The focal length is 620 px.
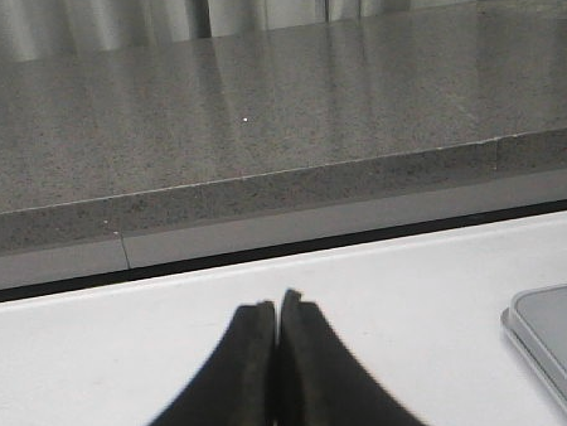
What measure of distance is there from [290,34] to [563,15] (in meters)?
0.444

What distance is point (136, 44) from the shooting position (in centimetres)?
115.8

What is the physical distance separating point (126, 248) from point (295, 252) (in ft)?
0.549

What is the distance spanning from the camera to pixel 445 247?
2.015ft

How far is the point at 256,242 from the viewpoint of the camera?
618 millimetres

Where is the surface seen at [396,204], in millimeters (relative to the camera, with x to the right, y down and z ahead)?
(113, -8, 620)

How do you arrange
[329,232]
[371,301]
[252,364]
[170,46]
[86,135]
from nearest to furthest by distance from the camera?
[252,364]
[371,301]
[329,232]
[86,135]
[170,46]

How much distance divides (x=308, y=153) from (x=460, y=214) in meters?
0.172

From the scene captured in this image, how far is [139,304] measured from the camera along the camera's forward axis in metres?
0.581

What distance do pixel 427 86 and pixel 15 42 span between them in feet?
2.478

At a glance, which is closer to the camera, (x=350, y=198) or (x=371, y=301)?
(x=371, y=301)

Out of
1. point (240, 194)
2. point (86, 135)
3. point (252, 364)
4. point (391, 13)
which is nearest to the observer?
point (252, 364)

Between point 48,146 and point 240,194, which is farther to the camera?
point 48,146

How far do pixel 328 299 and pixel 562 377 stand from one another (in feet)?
0.681

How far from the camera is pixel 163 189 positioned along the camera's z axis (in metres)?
0.573

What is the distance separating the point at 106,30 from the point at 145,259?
65.6 cm

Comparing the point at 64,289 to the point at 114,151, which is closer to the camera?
the point at 64,289

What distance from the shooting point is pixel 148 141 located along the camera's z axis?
2.245 feet

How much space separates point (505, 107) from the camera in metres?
0.663

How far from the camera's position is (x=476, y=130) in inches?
24.25

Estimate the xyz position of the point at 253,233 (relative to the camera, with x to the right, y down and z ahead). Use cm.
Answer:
(-2.9, 2.1, 61.2)

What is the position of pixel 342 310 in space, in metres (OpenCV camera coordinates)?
(0.051, 0.086, 0.544)

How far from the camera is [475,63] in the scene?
81.8 cm
